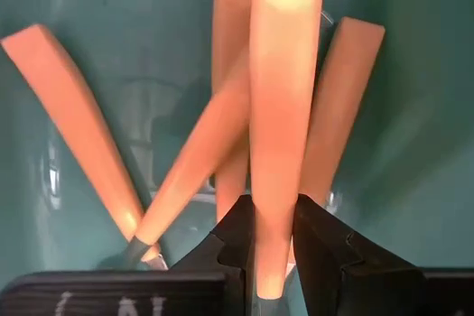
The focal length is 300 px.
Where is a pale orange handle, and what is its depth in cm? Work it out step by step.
Position in the image: (37, 53)
Opposite edges: (22, 30), (141, 215)
Span in the image = sqrt((141 - 22)**2 + (215 - 30)**2) = 220 px
Real span ~ 8.8 cm
Depth = focal length * real span / span in the image = 300 * 8.8 / 220 = 12.0 cm
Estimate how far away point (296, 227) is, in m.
0.093
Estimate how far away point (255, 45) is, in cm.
7.2
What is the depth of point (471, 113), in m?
0.088
